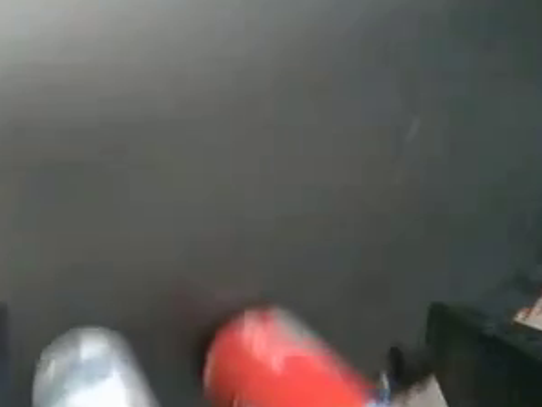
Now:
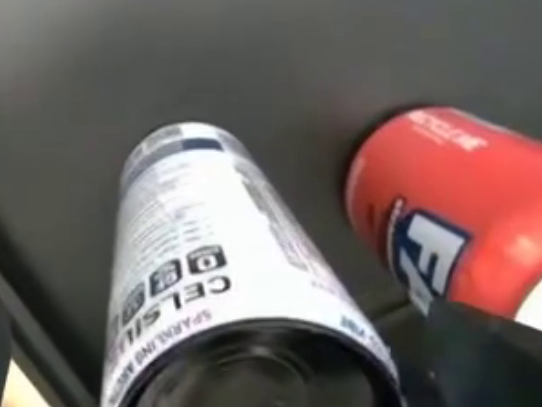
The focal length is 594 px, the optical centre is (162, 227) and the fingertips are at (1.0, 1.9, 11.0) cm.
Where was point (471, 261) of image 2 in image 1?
out of view
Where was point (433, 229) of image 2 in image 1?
out of view
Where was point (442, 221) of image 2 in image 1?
out of view
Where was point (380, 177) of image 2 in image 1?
[224, 375]
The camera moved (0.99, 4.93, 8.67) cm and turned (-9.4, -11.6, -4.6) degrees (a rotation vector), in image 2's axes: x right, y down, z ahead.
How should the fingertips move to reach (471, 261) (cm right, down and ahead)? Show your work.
In image 1: out of view, so can't triangulate
Estimated depth ~ 14.8 cm
Right of the camera = (x - centre x) * depth / focal length = (471 - 162) * 14.8 / 594 = 7.7 cm
Down from the camera = (y - centre y) * depth / focal length = (261 - 227) * 14.8 / 594 = 0.8 cm
Offset = (right, down, depth) - fingertips = (7.7, 0.8, 14.8) - (1.0, 1.9, 11.0) = (6.7, -1.1, 3.8) cm
Between the fingers? no
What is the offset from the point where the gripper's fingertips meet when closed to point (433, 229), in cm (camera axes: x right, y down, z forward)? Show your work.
In image 1: out of view, so can't triangulate
Estimated depth ~ 16.8 cm
Right of the camera = (x - centre x) * depth / focal length = (433 - 162) * 16.8 / 594 = 7.7 cm
Down from the camera = (y - centre y) * depth / focal length = (229 - 227) * 16.8 / 594 = 0.1 cm
Offset = (right, down, depth) - fingertips = (7.7, 0.1, 16.8) - (1.0, 1.9, 11.0) = (6.7, -1.8, 5.8) cm
Between the fingers? no
